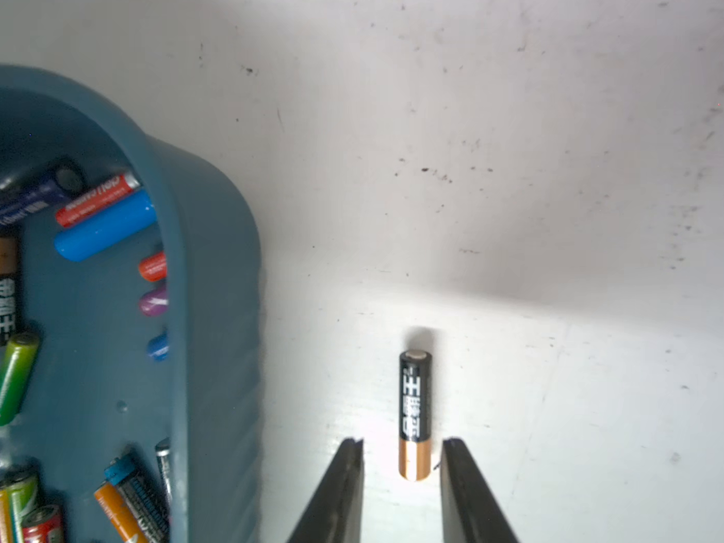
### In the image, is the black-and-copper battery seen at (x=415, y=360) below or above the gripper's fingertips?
The black-and-copper battery seen at (x=415, y=360) appears above the gripper's fingertips in the image.

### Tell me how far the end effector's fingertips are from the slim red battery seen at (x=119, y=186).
It's 15.0 cm.

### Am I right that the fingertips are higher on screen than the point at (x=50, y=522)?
Yes.

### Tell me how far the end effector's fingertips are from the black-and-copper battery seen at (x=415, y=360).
It's 4.7 cm.

